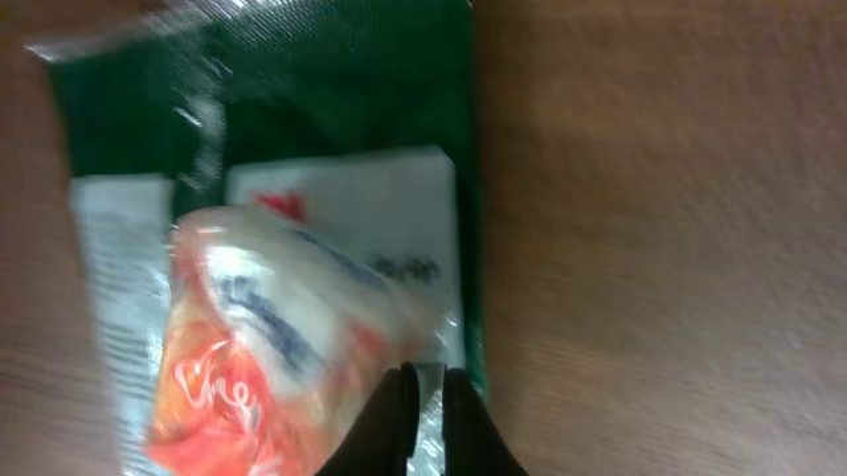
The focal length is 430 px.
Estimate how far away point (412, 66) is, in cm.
10.6
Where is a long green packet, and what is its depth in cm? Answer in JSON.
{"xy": [240, 101], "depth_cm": 12.4}
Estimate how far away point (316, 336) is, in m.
0.103
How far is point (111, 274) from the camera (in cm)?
15.2
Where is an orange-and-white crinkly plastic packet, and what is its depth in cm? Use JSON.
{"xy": [293, 324], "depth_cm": 10.3}
